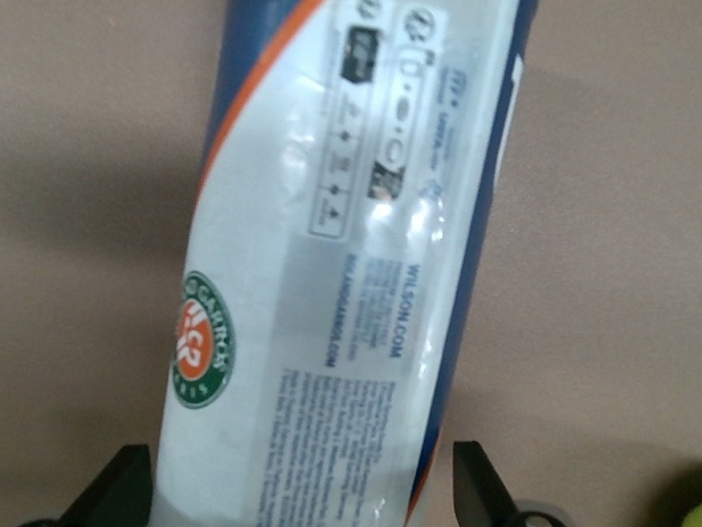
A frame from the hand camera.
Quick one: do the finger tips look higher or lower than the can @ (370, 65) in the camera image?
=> Lower.
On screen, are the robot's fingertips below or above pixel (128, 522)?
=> Above.
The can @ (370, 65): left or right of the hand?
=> Right.
